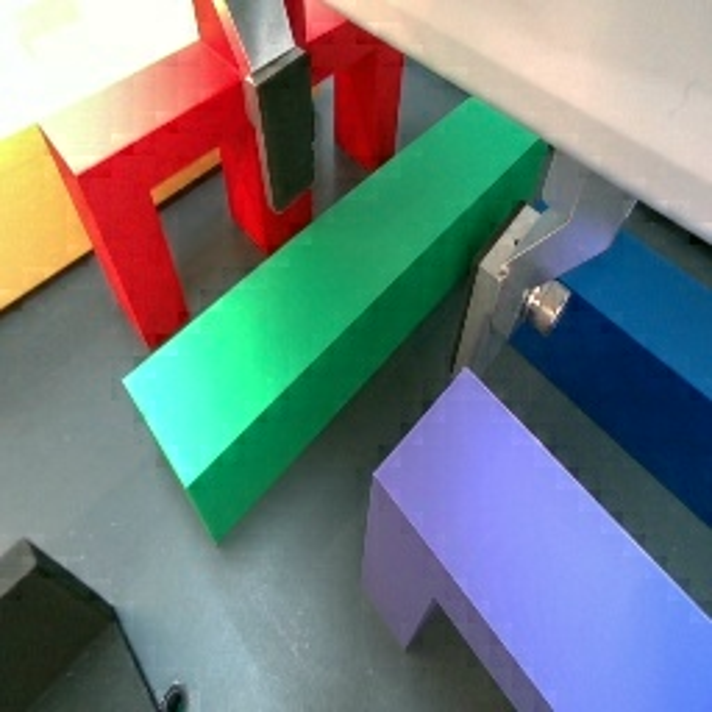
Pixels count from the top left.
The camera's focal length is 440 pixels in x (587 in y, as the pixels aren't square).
The estimated depth of the spot at [599, 571] from the camera is 8.0 centimeters.
Comparing the spot at [418, 465] with the spot at [574, 415], the nearer to the camera is the spot at [418, 465].
Relative to the camera, the spot at [485, 40] sits at a depth of 6.5 centimeters.
The spot at [574, 415] lies at a distance from the spot at [146, 84] of about 18.7 centimeters.
The segment joining the spot at [418, 465] and the spot at [599, 571] has a length of 3.6 centimeters.
The camera's distance to the spot at [123, 282] comes out to 15.8 centimeters.
